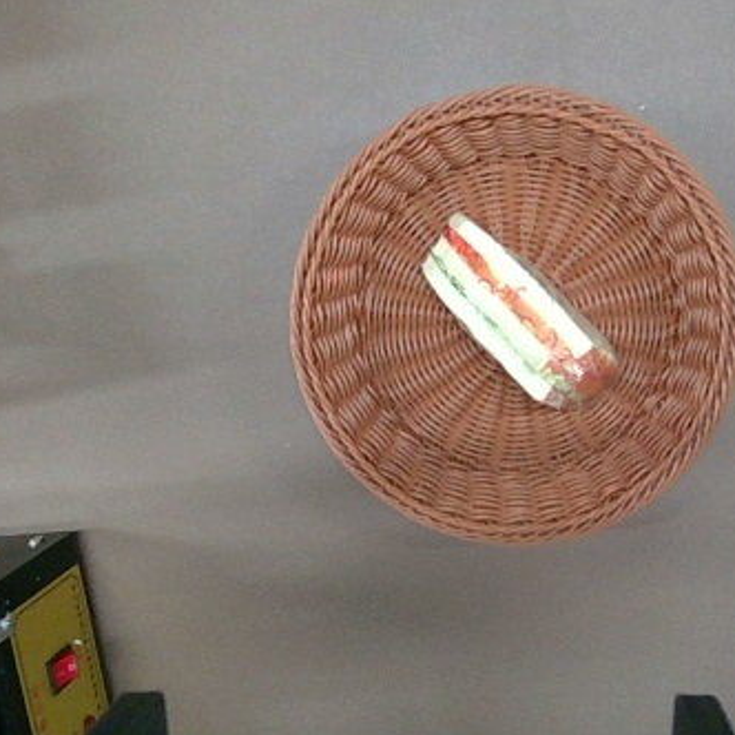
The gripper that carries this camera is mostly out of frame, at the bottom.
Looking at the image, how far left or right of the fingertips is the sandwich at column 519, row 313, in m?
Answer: Right 0.031 m.
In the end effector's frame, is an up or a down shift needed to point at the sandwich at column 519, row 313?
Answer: Up.
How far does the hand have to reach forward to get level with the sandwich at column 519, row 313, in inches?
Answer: 14.2 in.
